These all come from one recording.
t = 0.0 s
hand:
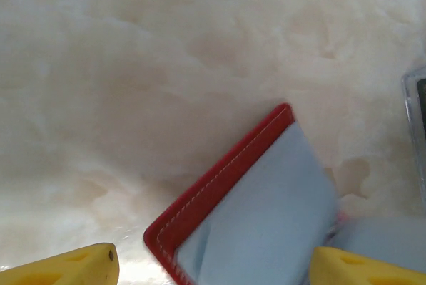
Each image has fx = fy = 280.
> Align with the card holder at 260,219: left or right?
For the card holder at 260,219, it's right.
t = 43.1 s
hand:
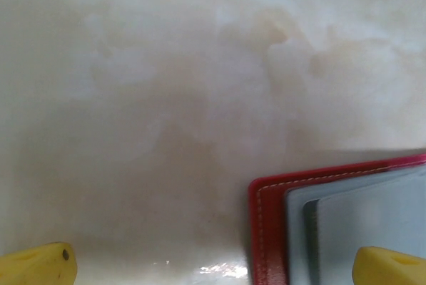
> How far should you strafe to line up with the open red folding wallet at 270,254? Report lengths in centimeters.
Something like 2.1 centimetres to the right.
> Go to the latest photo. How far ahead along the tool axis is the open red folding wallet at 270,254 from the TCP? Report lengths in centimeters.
The open red folding wallet at 270,254: 1.0 centimetres.
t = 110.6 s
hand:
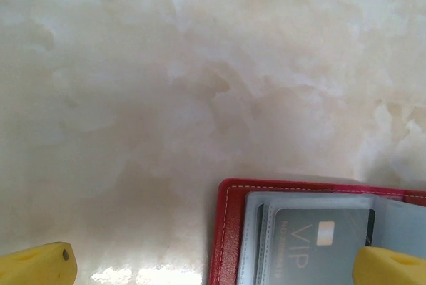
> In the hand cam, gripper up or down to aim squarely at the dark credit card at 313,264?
Nudge it down.
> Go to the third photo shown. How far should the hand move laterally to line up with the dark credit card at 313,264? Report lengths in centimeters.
Looks like 4.5 centimetres to the right.
